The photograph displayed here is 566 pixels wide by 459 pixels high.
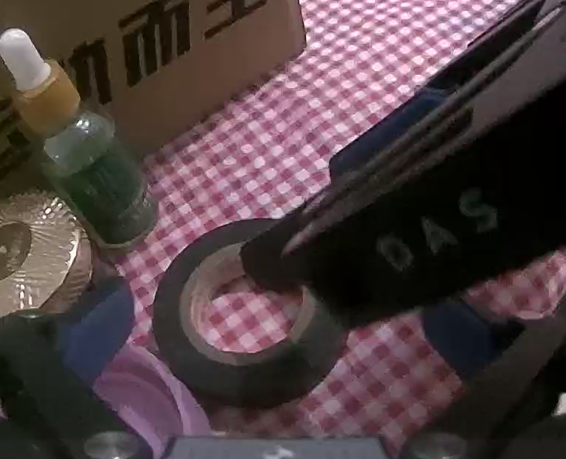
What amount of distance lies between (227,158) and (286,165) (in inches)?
1.02

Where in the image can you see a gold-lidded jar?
(15, 261)

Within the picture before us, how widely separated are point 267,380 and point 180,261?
0.176 feet

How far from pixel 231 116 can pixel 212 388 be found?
0.127 meters

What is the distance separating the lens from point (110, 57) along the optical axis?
0.192m

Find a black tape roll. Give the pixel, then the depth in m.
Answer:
[249,317], 0.188 m

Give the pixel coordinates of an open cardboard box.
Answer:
(34,21)

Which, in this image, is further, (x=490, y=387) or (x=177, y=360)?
(x=177, y=360)

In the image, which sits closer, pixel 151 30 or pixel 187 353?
pixel 187 353

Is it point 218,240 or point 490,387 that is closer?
point 490,387

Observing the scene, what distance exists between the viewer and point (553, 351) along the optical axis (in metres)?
0.085

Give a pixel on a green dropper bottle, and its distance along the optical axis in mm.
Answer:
(95,161), 179 mm

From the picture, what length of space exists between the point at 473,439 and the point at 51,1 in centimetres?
17.4

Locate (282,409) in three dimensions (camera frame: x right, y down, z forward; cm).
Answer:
(0.0, 5.7, 16.9)

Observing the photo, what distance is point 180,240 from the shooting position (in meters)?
0.211

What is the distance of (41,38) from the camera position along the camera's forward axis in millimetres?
169

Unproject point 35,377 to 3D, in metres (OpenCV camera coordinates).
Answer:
(-0.039, 0.025, 0.080)

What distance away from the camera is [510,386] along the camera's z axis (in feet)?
0.252

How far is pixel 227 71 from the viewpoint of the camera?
23.6 centimetres

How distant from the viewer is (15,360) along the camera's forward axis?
0.278 feet

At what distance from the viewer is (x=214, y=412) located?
169 mm
